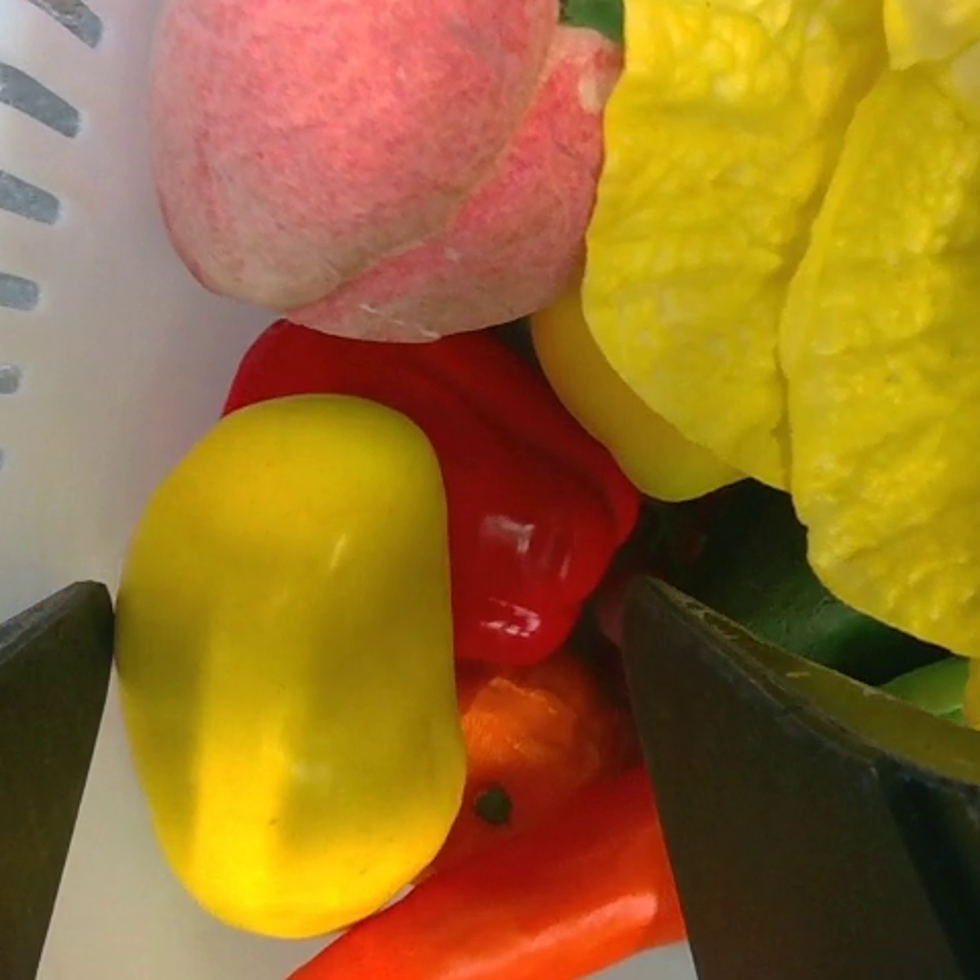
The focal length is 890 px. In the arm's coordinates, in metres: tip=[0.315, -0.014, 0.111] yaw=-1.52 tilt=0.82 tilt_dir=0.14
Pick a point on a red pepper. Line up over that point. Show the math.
Red pepper: at (537, 488)
Where the gripper would land: (364, 602)
Gap right in the picture ≈ 0.031 m
Gap up in the picture ≈ 0.017 m
Picture right, in the arm's axes = (cos(yaw), sin(yaw)) = (cos(-1.52), sin(-1.52)) = (0.051, -0.999)
Picture up, in the arm's axes = (-sin(yaw), cos(yaw)) = (0.999, 0.051)
Move = gap right · picture right + gap up · picture up = 0.031 · (0.051, -0.999) + 0.017 · (0.999, 0.051) = (0.019, -0.030) m
Goal = tip + move = (0.315, -0.014) + (0.019, -0.030) = (0.334, -0.044) m
Distance to move = √(0.019² + (-0.030)²) = 0.036 m
Already lined up (within 0.02 m)? 0.036 ≥ 0.02, so no
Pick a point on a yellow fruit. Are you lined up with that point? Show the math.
Yellow fruit: at (286, 674)
Where the gripper would land: (364, 602)
Gap right in the picture ≈ -0.008 m
Gap up in the picture ≈ -0.006 m
Picture right, in the arm's axes = (cos(yaw), sin(yaw)) = (cos(-1.52), sin(-1.52)) = (0.051, -0.999)
Picture up, in the arm's axes = (-sin(yaw), cos(yaw)) = (0.999, 0.051)
Move = gap right · picture right + gap up · picture up = -0.008 · (0.051, -0.999) + (-0.006) · (0.999, 0.051) = (-0.006, 0.008) m
Goal = tip + move = (0.315, -0.014) + (-0.006, 0.008) = (0.309, -0.006) m
Distance to move = √((-0.006)² + 0.008²) = 0.010 m
Lined up (within 0.02 m)? 0.010 < 0.02, so yes
